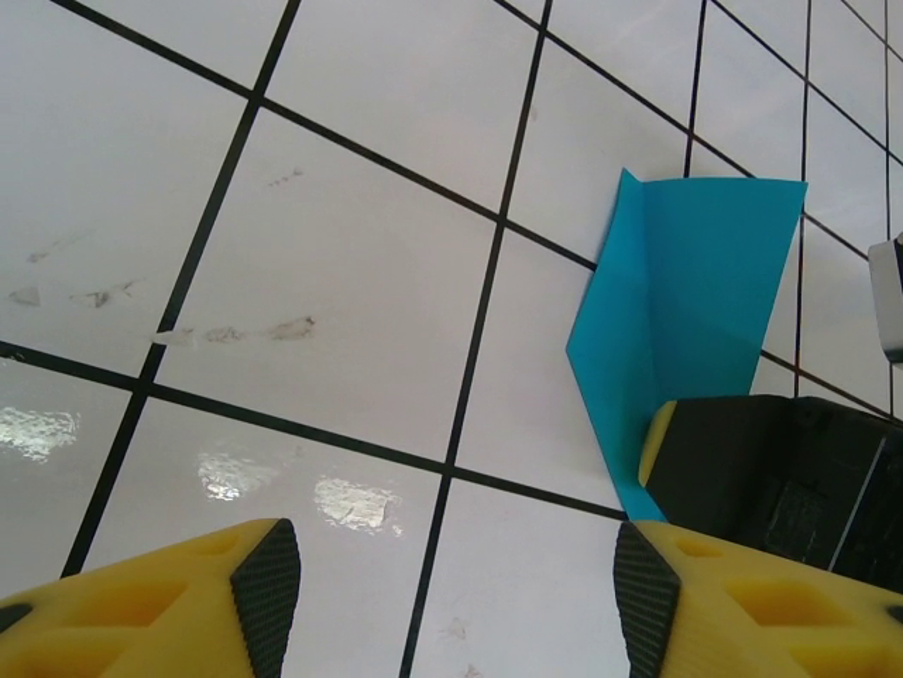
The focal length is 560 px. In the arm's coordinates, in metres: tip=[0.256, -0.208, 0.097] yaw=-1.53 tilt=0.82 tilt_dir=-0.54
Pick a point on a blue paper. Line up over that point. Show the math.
Blue paper: pixel (672, 318)
Spot straight below the gripper: (306, 504)
Error right in the picture ≈ 0.162 m
Error up in the picture ≈ 0.075 m
Picture right, in the arm's axes = (cos(yaw), sin(yaw)) = (cos(-1.53), sin(-1.53)) = (0.041, -0.999)
Picture up, in the arm's axes = (-sin(yaw), cos(yaw)) = (0.999, 0.041)
Move = error right × picture right + error up × picture up = 0.162 × (0.041, -0.999) + 0.075 × (0.999, 0.041) = (0.082, -0.159) m
Target = tip + move = (0.256, -0.208) + (0.082, -0.159) = (0.338, -0.367) m
Distance to move = √(0.082² + (-0.159)²) = 0.179 m
Already lined up (within 0.02 m)? 0.179 ≥ 0.02, so no
